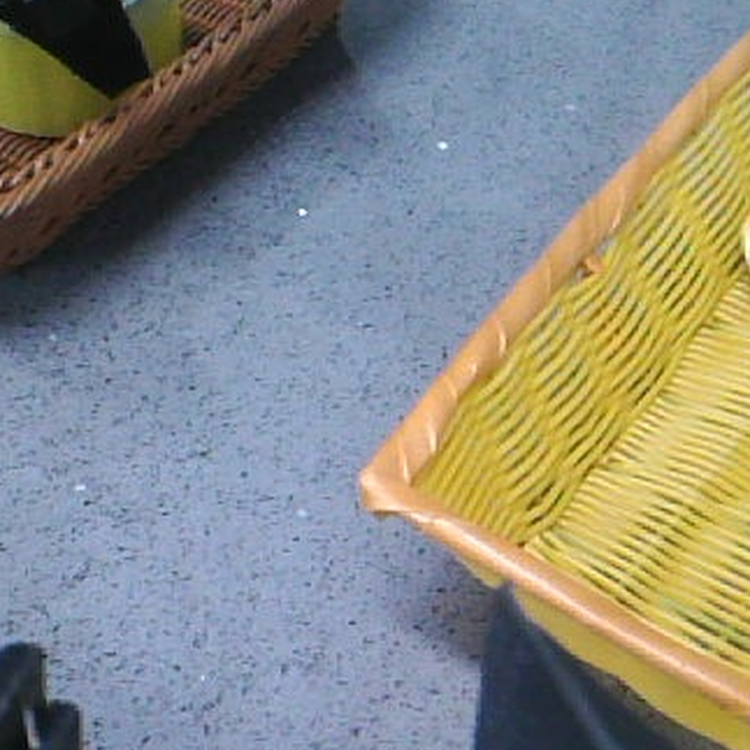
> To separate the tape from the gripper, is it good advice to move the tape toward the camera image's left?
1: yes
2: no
1: yes
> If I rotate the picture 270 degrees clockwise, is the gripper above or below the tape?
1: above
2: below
1: above
